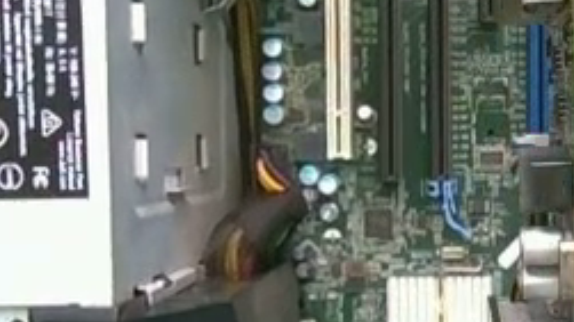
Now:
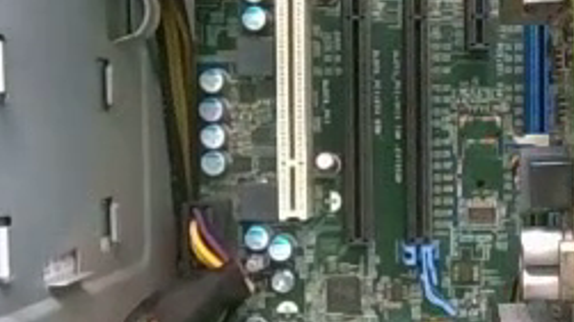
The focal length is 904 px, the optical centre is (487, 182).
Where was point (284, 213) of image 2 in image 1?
[331, 154]
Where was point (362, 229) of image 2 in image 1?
[394, 169]
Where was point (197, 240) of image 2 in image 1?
[264, 173]
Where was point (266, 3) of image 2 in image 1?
out of view
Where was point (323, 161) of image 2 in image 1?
[363, 113]
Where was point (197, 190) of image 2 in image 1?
[259, 137]
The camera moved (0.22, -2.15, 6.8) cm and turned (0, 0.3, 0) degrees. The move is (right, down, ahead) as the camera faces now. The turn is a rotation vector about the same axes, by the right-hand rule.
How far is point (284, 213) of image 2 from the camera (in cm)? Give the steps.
Match in image 1: (331, 154)
Lens distortion: small
With the camera's turn undone = (331, 154) rotated by (0, -0.3, 0) degrees = (326, 154)
Shift in y = 154 − 213 = -59 px
Pixels from centre = 154 − 182 = -28 px
Depth = (focal length × move down − pixels from centre × move ahead) / shift = (904 × (-2.15) − (-28) × 6.8) / (-59) = (-1943.6 − (-190.4)) / (-59) = -1753.2 / (-59) = 29.7 cm
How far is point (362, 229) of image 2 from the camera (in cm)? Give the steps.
Match in image 1: (394, 169)
Lens distortion: small
With the camera's turn undone = (394, 169) rotated by (0, -0.3, 0) degrees = (389, 169)
Shift in y = 169 − 229 = -60 px
Pixels from centre = 169 − 182 = -13 px
Depth = (focal length × move down − pixels from centre × move ahead) / shift = (904 × (-2.15) − (-13) × 6.8) / (-60) = (-1943.6 − (-88.4)) / (-60) = -1855.2 / (-60) = 30.9 cm
